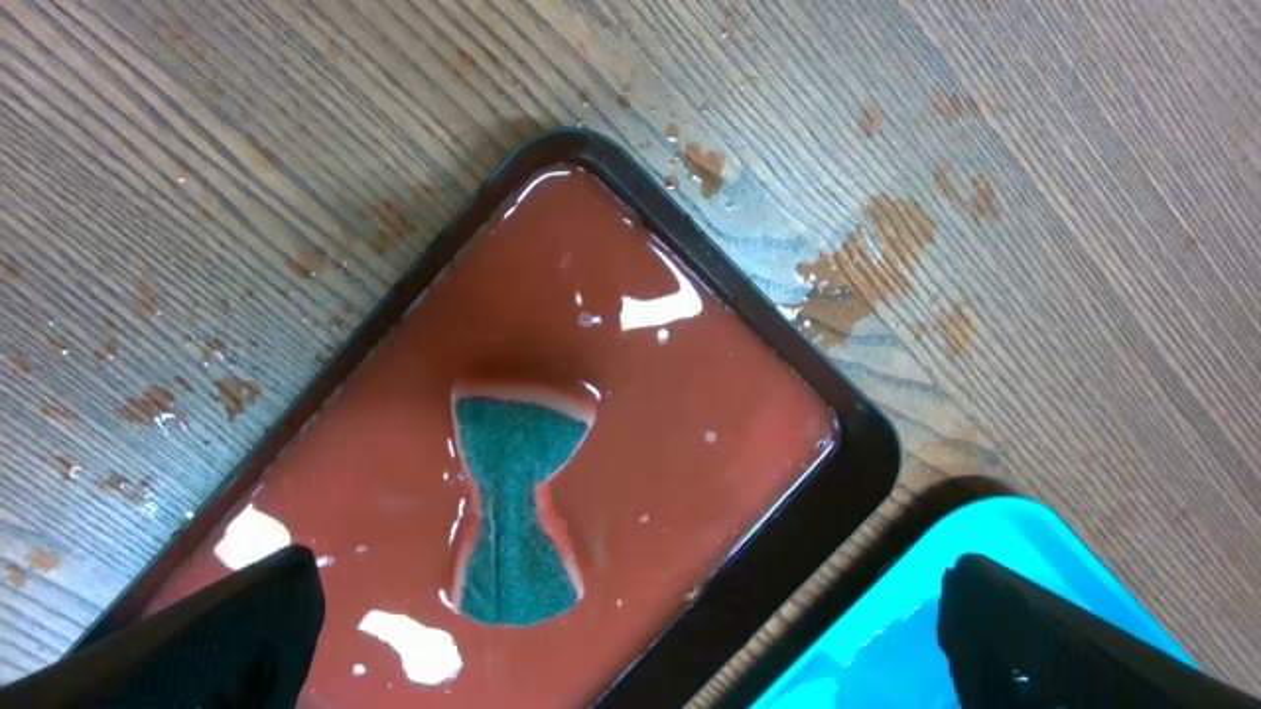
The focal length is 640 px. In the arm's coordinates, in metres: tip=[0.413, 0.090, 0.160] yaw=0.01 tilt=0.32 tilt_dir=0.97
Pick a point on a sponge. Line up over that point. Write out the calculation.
Sponge: at (523, 424)
Spot straight below the gripper: (552, 361)
Offset right in the picture ≈ -0.013 m
Offset up in the picture ≈ -0.017 m
Picture right, in the arm's axes = (cos(yaw), sin(yaw)) = (cos(0.01), sin(0.01)) = (1.000, 0.010)
Picture up, in the arm's axes = (-sin(yaw), cos(yaw)) = (-0.010, 1.000)
Move = offset right * picture right + offset up * picture up = -0.013 * (1.000, 0.010) + (-0.017) * (-0.010, 1.000) = (-0.013, -0.017) m
New position = tip + move = (0.413, 0.090) + (-0.013, -0.017) = (0.400, 0.073) m
Length of the move = sqrt((-0.013)^2 + (-0.017)^2) = 0.021 m
Lined up before moving (within 0.02 m)? 0.021 >= 0.02, so no
